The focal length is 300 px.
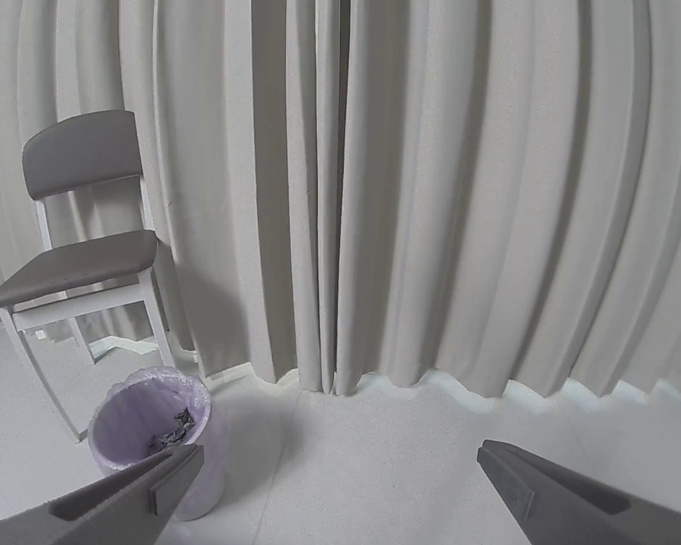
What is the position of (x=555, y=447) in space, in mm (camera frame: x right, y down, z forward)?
(558, 436, 589)

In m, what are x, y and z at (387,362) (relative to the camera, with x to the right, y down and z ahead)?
(0.133, 0.254, 0.824)

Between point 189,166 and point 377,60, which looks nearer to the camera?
point 377,60

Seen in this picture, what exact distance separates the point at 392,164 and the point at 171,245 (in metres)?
0.553

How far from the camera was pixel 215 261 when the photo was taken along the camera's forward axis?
74.0 centimetres

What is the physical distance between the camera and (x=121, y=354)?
0.906m

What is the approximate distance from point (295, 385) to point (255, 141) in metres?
0.651

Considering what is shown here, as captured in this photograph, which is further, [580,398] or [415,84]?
[580,398]

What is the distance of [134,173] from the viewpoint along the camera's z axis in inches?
30.10

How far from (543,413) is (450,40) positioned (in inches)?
37.22

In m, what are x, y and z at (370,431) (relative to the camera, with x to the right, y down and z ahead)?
(0.077, 0.396, 0.684)

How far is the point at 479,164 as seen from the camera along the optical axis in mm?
602

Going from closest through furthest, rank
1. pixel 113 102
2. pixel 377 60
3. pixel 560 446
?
pixel 377 60
pixel 560 446
pixel 113 102

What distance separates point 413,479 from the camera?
55.8 cm

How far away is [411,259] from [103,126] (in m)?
0.912

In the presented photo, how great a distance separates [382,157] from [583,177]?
17.04 inches

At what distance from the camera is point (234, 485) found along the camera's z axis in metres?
0.528

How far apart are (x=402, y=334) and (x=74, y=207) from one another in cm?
110.8

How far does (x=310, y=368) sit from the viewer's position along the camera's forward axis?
0.749m

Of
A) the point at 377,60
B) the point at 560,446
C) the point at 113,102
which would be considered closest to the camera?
the point at 377,60

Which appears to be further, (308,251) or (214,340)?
(214,340)

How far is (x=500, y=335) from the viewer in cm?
67.2

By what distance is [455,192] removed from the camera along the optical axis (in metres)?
0.614
